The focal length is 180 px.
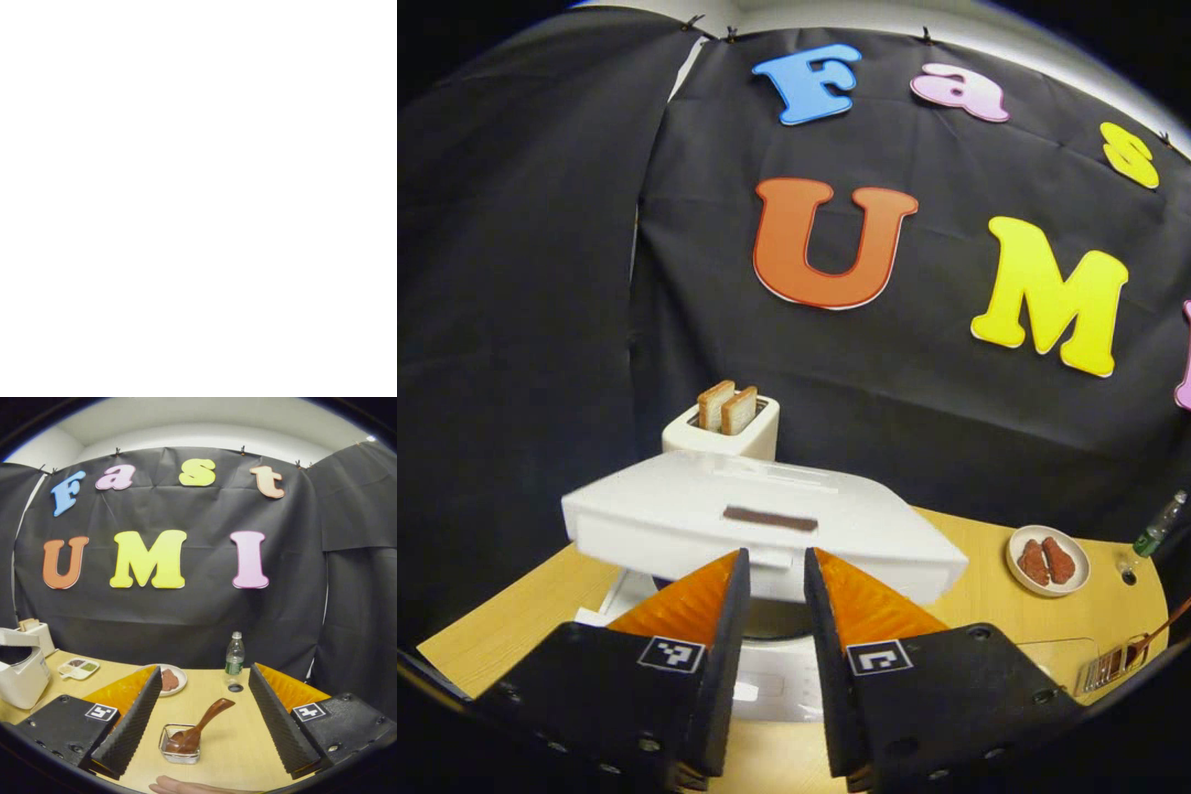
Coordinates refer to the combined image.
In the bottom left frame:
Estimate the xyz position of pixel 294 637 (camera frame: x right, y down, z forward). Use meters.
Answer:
(0.489, 0.240, 0.786)

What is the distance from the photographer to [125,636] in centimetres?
75.3

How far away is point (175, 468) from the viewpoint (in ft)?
2.280

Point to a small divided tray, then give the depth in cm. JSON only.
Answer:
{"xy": [80, 667], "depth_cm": 54.8}

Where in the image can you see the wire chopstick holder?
(179, 751)

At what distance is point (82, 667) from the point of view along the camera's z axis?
1.798 feet

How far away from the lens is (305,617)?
0.771m

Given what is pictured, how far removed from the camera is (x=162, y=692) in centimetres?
47.1

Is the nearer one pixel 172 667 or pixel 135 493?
pixel 172 667

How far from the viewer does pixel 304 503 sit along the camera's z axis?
718 mm

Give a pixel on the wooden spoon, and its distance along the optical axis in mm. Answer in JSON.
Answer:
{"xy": [221, 705], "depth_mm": 237}

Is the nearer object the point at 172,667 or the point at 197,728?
the point at 197,728

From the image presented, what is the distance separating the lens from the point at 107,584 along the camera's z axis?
73.8 cm

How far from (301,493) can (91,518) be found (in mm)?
1139

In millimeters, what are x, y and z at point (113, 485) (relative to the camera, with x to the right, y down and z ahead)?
(-455, -669, 675)

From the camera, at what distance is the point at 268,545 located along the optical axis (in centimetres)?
73.2

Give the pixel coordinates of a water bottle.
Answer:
(233,658)

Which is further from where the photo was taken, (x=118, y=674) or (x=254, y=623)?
(x=254, y=623)

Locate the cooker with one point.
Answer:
(13, 671)

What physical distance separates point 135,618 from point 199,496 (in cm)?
71.7

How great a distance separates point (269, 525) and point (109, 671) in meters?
1.007

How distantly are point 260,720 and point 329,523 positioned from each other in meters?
1.012

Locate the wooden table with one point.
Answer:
[230, 738]
